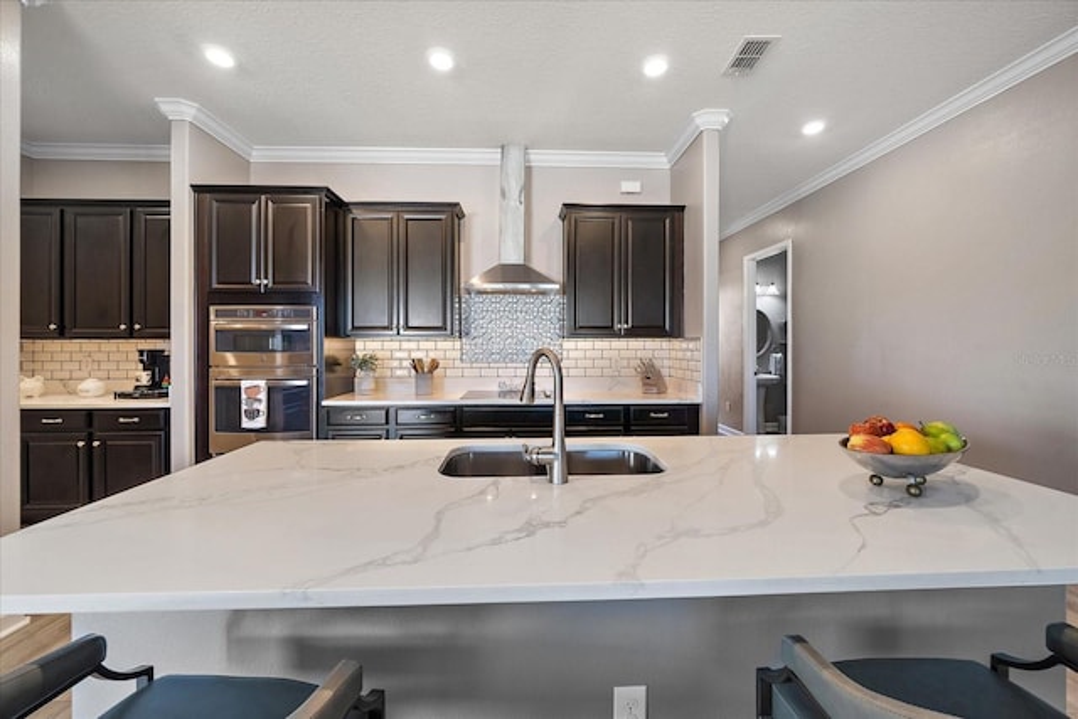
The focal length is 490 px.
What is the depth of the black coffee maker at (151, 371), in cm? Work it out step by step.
Endpoints: (154, 348), (154, 388)
Physical size: about 30.2 cm
Apparent size = 388 - 348 = 40 px
Depth = focal length * physical size / apparent size = 490 * 30.2 / 40 = 369.9 cm
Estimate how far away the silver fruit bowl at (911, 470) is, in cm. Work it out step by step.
Endpoints: (839, 447), (967, 448)
Physical size: about 31.1 cm
Apparent size = sqrt((967 - 839)^2 + (448 - 447)^2) = 128 px
Depth = focal length * physical size / apparent size = 490 * 31.1 / 128 = 119.1 cm
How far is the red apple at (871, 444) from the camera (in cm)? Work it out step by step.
Endpoints: (847, 440), (891, 447)
Physical size: about 11.1 cm
Apparent size = sqrt((891 - 847)^2 + (447 - 440)^2) = 45 px
Depth = focal length * physical size / apparent size = 490 * 11.1 / 45 = 120.9 cm
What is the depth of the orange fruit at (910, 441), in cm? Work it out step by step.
Endpoints: (885, 441), (929, 441)
Physical size: about 10.5 cm
Apparent size = 929 - 885 = 44 px
Depth = focal length * physical size / apparent size = 490 * 10.5 / 44 = 116.9 cm
